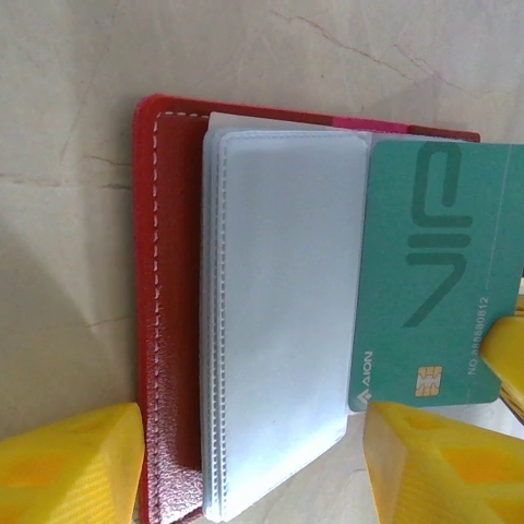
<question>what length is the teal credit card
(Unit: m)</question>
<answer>It measures roughly 0.085m.</answer>
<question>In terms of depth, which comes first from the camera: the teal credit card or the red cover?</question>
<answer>Looks like the red cover.</answer>
